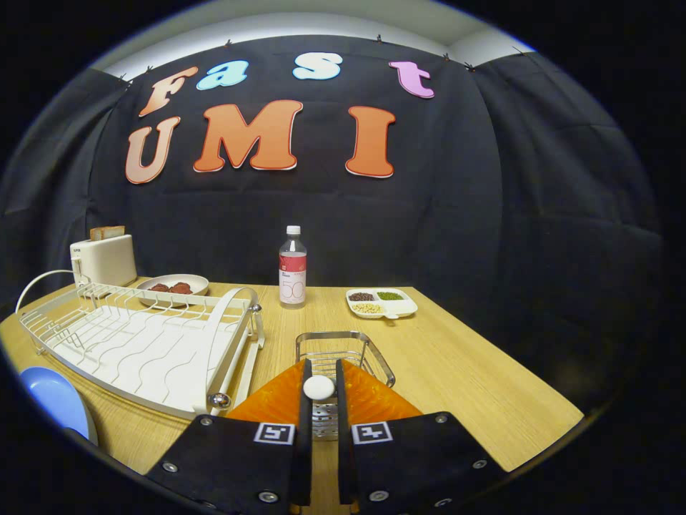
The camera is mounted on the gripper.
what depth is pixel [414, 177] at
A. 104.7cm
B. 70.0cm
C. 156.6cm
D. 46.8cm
B
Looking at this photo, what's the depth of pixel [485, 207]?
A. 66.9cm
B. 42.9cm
A
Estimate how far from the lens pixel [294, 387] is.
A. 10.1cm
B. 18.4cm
A
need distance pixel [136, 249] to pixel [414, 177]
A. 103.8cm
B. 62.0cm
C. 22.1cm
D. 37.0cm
A
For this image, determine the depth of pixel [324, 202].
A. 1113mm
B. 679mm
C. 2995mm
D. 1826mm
B
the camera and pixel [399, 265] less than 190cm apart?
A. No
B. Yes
B
